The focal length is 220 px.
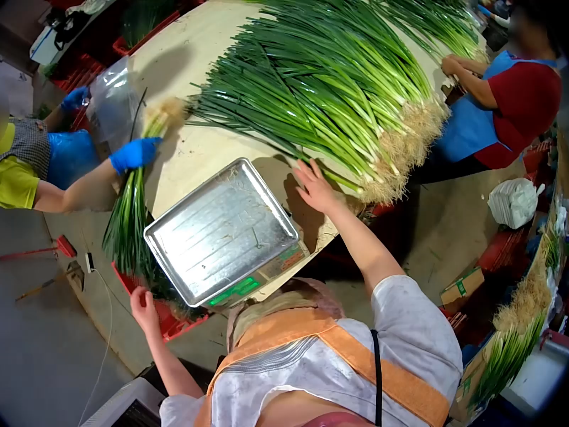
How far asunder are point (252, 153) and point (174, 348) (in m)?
1.755

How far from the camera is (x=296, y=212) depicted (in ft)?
2.092

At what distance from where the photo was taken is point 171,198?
62.9 cm

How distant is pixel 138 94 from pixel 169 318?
1.268 m

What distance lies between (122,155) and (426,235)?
1872 millimetres

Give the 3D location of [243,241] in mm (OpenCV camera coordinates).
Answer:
(-98, 68, 521)

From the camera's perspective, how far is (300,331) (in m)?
0.270

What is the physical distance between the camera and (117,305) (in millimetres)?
1377

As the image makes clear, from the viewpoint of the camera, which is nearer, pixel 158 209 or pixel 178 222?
pixel 178 222

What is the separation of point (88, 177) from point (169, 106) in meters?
0.323

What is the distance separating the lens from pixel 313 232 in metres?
0.647

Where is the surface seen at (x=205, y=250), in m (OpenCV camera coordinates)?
(-0.194, 0.092, 0.511)

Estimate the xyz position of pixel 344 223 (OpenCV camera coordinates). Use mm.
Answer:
(145, 24, 515)

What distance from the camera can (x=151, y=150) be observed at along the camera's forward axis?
1.857 feet

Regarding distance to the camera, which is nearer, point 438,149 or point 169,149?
point 169,149

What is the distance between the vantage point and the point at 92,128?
0.657 meters

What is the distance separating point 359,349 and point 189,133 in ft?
2.374

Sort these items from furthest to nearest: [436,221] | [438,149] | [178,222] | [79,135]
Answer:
[436,221], [438,149], [79,135], [178,222]

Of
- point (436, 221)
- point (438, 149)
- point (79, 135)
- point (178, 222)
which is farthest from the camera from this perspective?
point (436, 221)

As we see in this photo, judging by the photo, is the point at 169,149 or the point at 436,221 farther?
the point at 436,221

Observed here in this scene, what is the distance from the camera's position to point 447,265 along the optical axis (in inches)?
55.87

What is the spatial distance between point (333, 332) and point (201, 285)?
36.5 centimetres

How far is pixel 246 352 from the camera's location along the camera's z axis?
0.260 meters
